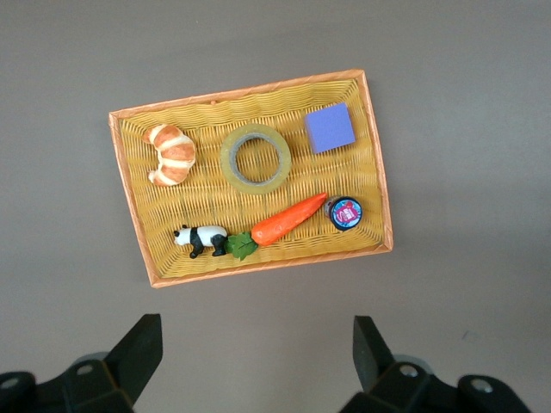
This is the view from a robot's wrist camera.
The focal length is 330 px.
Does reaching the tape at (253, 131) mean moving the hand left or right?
left
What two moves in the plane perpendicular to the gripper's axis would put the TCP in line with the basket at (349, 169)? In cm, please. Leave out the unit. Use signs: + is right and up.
(12.9, 9.5)
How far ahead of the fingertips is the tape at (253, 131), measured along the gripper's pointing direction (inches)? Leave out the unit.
14.4
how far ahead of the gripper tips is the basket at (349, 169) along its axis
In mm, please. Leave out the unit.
408
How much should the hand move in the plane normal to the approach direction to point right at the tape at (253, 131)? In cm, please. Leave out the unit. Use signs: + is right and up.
(-2.9, 15.3)
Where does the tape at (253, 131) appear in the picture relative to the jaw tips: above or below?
above
